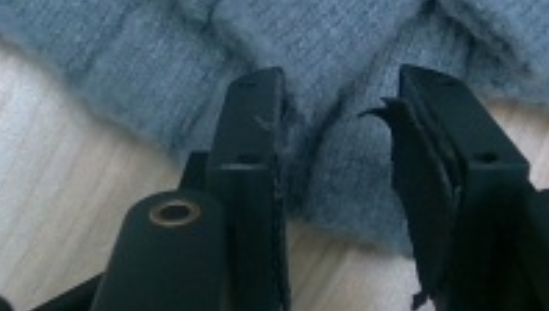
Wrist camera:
**the depth at the spot at pixel (x=76, y=195)?**
114 mm

**What is the direct line distance between the spot at pixel (x=31, y=259) and the spot at pixel (x=106, y=187)?**
18 mm

**If I drew a straight line from the spot at pixel (x=76, y=195) to the spot at pixel (x=128, y=176), how long would it be?**
10 mm

**Which is closer to where the photo was taken from, the spot at pixel (x=153, y=284) or the spot at pixel (x=170, y=20)?**
the spot at pixel (x=153, y=284)

**Report the depth value at the spot at pixel (x=95, y=23).**
115 mm

